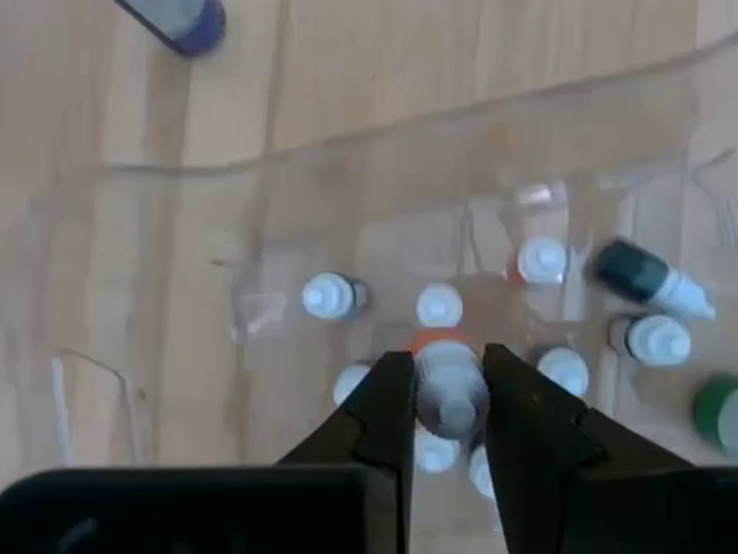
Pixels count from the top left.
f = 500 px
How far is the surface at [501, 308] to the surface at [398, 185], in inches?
2.8 in or so.
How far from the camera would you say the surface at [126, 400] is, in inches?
About 9.9 in.
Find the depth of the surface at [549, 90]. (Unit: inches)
Its depth is about 8.5 in.
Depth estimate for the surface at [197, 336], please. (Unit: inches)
Approximately 9.6 in.
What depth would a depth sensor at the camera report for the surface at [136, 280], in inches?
10.0 in or so.
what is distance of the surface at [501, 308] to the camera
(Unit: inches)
8.5 in.
